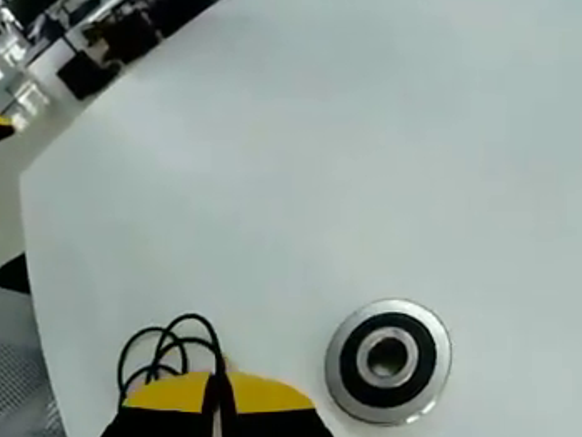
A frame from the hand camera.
[request] is pixel column 481, row 65 more distant from the lens than pixel column 279, row 97
Format: JSON
[reply] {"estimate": false}
[request] Measure how far pixel column 464, row 367 and pixel column 481, row 65 are from each other. Answer in inches. Format: JSON
[reply] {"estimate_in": 7.0}
[request] Guess how far pixel column 49, row 414 is from the lens. Answer in inches. Format: JSON
[reply] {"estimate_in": 6.4}
[request] Need depth of pixel column 60, row 165 from the camera. Answer in inches. Format: JSON
[reply] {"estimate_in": 13.5}
